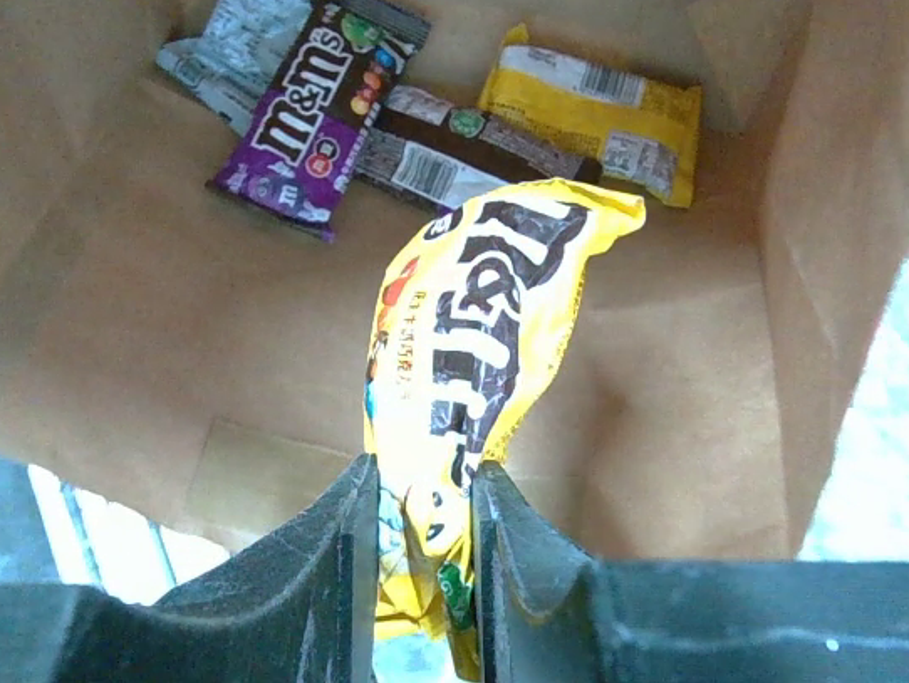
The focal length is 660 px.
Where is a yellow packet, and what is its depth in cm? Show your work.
Location: (629, 121)
Edges: (488, 77), (696, 149)
Apparent size = sqrt((696 - 488)**2 + (149 - 77)**2) = 220 px
True size ~ 11.3 cm
Distance = focal length * true size / apparent size = 660 * 11.3 / 220 = 33.9 cm
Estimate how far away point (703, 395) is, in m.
0.26
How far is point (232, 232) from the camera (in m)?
0.30
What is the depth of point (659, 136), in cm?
32.9
